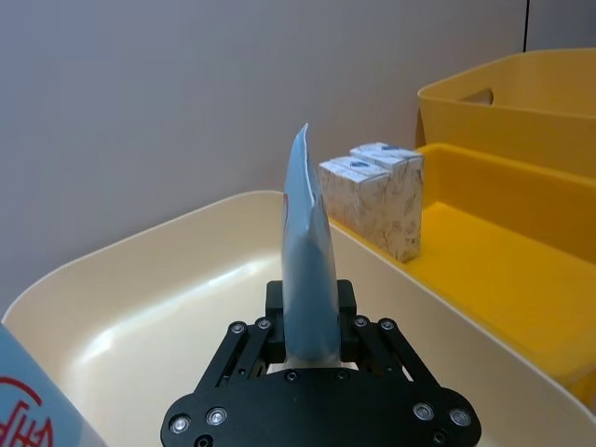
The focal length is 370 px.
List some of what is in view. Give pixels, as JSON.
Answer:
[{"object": "tube", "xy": [306, 232]}]

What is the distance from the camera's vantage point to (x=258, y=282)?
1.206ft

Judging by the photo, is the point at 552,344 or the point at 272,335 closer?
the point at 272,335

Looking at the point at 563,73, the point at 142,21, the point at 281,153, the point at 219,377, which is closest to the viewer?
the point at 219,377

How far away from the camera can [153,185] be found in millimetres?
338

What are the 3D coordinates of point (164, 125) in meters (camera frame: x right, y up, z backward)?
(-0.117, 0.088, -0.322)

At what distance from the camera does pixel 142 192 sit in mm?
336

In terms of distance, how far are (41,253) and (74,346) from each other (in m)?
0.09

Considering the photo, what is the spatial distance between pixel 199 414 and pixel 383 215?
0.722 feet

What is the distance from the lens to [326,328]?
144 millimetres

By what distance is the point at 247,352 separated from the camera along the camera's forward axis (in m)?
0.14

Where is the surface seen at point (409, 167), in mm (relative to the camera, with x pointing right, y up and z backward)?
(91, 47, -297)

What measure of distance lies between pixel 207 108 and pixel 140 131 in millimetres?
62

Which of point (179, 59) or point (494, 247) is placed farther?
point (494, 247)

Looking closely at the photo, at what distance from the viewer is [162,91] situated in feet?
1.02

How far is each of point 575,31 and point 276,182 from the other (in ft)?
1.53

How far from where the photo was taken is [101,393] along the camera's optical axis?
288 mm

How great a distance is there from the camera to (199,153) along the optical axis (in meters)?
0.34
